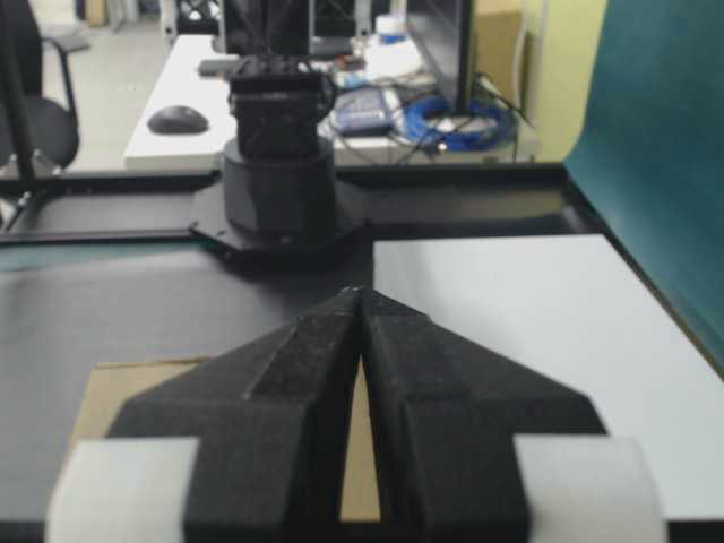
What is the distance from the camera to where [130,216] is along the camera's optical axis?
0.92 m

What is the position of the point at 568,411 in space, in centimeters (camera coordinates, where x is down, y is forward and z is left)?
(1.5, 8.3, -2.4)

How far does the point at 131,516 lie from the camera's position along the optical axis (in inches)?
3.10

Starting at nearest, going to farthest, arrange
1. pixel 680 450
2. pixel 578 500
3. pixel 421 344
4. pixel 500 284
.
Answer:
pixel 578 500
pixel 421 344
pixel 680 450
pixel 500 284

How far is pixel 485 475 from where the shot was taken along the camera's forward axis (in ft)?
0.26

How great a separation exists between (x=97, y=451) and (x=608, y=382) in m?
0.60

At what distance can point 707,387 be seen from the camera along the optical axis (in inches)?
24.38

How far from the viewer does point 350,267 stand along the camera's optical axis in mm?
806

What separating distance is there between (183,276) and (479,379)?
720mm

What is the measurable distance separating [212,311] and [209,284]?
5.6 centimetres

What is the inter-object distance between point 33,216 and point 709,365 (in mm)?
779

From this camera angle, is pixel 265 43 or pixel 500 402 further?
pixel 265 43

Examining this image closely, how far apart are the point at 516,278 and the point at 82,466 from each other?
2.392 ft

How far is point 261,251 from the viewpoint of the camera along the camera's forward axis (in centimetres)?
77.5

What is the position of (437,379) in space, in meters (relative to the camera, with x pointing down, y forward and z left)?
(0.013, 0.096, -0.010)

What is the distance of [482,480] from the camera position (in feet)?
0.26

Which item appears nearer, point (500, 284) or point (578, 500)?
point (578, 500)

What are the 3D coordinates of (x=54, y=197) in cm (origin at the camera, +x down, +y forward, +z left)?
(-11.1, 96.6, 39.8)

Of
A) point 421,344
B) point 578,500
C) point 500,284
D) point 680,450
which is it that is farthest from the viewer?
point 500,284

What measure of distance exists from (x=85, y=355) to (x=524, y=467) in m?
0.64

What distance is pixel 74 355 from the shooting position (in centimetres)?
65.8

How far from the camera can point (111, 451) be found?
80 mm

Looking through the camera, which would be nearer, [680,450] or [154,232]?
[680,450]
